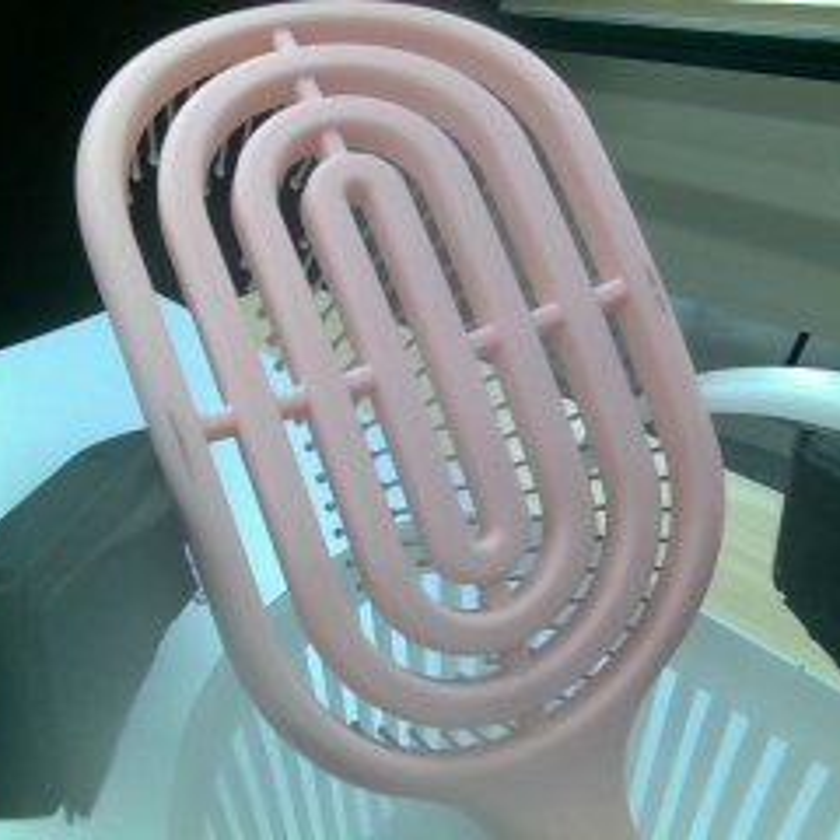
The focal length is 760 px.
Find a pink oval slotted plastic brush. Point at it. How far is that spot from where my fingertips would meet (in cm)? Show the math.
Where the fingertips would meet: at (475, 463), depth ≈ 11.2 cm
Pink oval slotted plastic brush: at (337, 120), depth ≈ 8.0 cm
Ahead = object depth − fingertip depth = 8.0 − 11.2 = -3.2 cm
Right of the fingertips ≈ -1.7 cm
Down from the fingertips ≈ -3.8 cm
Straight-line distance = √(ahead² + right² + down²) = √((-3.2)² + (-1.7)² + (-3.8)²) = 5.3 cm
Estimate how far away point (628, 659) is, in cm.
8.2
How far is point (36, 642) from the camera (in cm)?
6.4
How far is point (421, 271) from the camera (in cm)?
7.7
